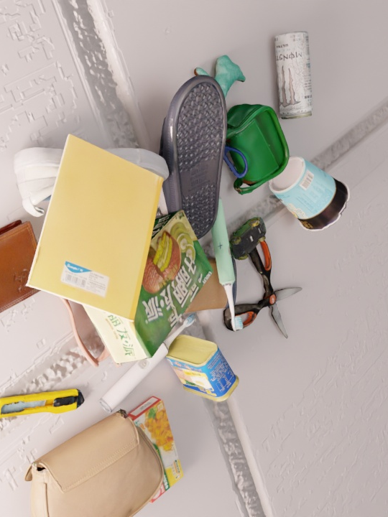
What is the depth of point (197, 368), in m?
1.034
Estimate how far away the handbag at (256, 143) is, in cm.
111.2
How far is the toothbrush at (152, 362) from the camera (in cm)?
103.9
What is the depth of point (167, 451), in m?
1.049
